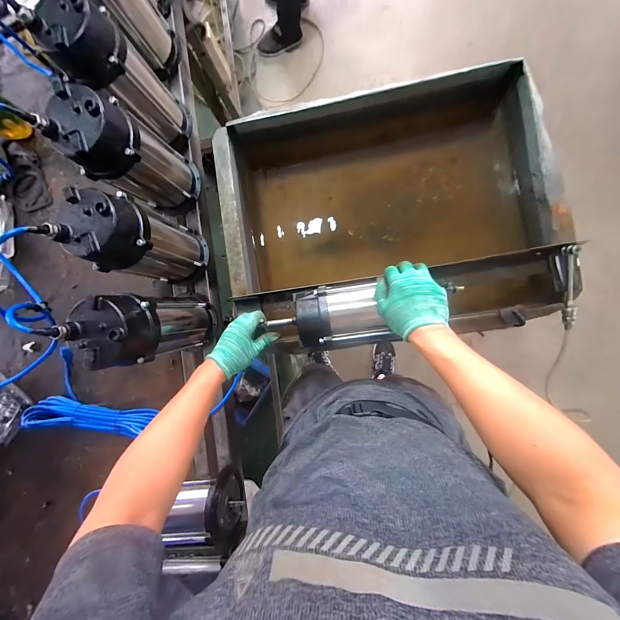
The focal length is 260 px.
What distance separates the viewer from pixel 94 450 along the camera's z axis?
2.335 ft

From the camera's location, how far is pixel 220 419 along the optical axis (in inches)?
25.26

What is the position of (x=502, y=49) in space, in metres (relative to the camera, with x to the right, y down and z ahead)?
(0.869, -1.175, 1.173)

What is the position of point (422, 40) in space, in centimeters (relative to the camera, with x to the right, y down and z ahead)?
(54.3, -129.6, 125.3)

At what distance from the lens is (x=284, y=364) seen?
1421 mm

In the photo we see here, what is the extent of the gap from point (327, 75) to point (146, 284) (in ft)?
4.662

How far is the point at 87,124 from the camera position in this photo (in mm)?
405

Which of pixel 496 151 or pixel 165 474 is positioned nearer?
pixel 165 474

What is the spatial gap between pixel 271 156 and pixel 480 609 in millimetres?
877

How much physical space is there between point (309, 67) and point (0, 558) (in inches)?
88.24

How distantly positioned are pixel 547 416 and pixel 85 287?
977 mm

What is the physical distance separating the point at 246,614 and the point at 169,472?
0.241 meters

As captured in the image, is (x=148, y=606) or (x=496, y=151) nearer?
(x=148, y=606)

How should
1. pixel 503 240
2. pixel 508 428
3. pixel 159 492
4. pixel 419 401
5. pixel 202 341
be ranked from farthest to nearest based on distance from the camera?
pixel 503 240, pixel 202 341, pixel 419 401, pixel 159 492, pixel 508 428

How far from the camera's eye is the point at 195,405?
1.363 feet

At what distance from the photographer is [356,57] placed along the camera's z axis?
1336mm

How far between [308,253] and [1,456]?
3.317 ft

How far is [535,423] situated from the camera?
0.952 ft

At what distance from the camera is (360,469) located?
284 mm

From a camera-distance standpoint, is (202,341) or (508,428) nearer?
(508,428)

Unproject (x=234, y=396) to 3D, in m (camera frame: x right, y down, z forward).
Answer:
(-0.374, 0.425, 1.282)

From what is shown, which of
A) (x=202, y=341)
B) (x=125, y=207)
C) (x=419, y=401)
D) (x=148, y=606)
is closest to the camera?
(x=148, y=606)

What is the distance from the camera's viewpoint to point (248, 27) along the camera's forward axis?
1356 millimetres
